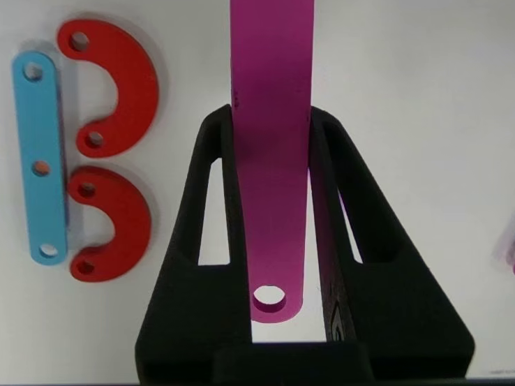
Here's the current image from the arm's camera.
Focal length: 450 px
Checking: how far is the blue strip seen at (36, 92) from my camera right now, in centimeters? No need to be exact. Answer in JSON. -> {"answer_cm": 22}
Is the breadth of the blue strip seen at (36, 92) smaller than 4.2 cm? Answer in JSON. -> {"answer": true}
